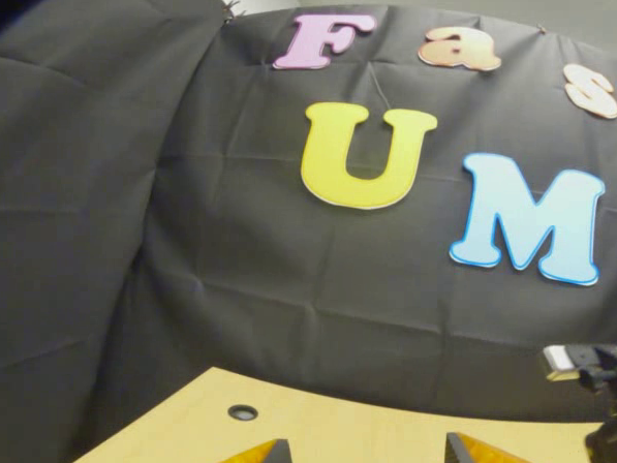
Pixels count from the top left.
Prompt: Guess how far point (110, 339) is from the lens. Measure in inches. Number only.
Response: 37.2

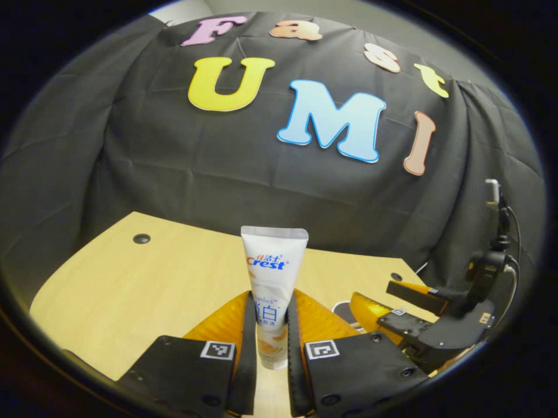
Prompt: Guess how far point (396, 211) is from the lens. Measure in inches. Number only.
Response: 29.8

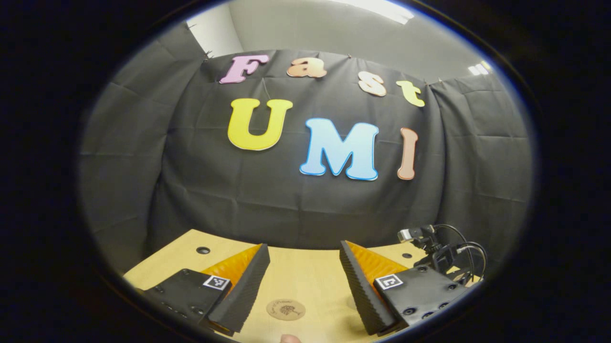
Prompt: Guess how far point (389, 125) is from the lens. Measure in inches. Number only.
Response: 32.3

